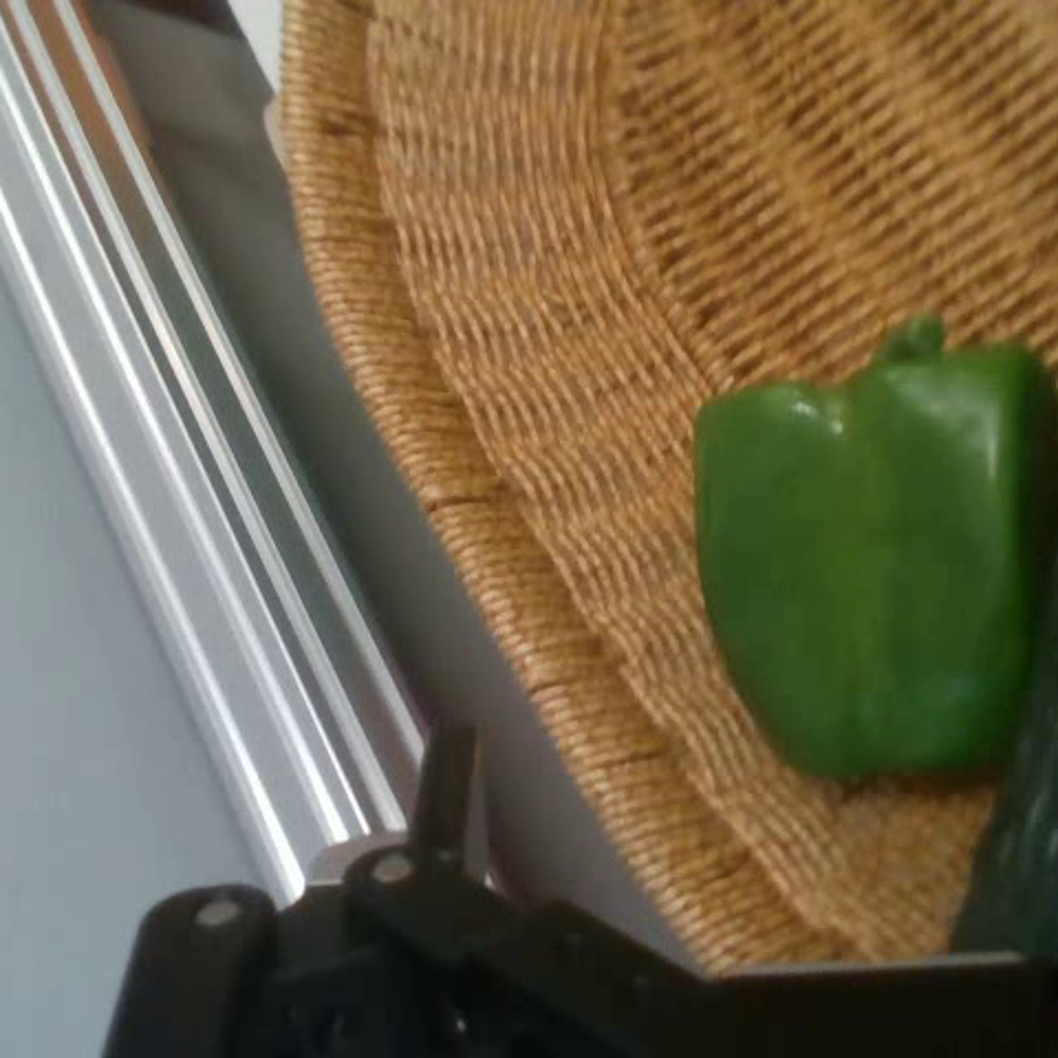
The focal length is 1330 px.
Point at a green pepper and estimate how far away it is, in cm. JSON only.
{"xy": [878, 580], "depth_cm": 22.8}
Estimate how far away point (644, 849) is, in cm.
25.4
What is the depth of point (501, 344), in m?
0.314
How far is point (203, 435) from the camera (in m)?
0.559
